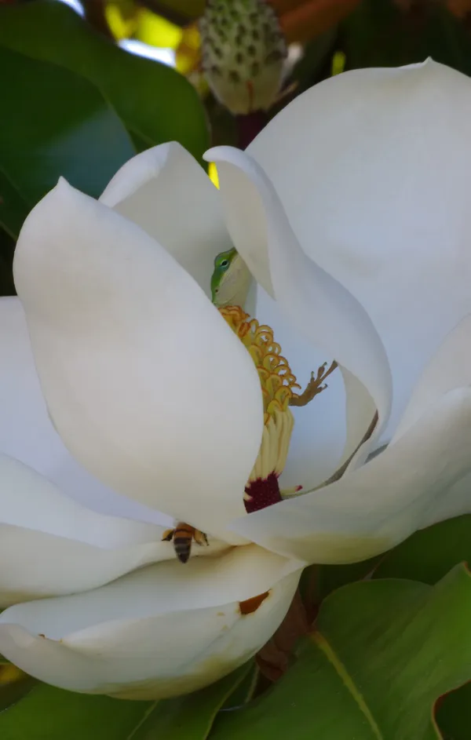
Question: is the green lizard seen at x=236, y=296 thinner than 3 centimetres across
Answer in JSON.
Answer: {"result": true}

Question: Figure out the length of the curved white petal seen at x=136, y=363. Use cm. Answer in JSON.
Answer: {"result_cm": 9.3}

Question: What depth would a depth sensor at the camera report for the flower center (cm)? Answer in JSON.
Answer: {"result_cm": 41.4}

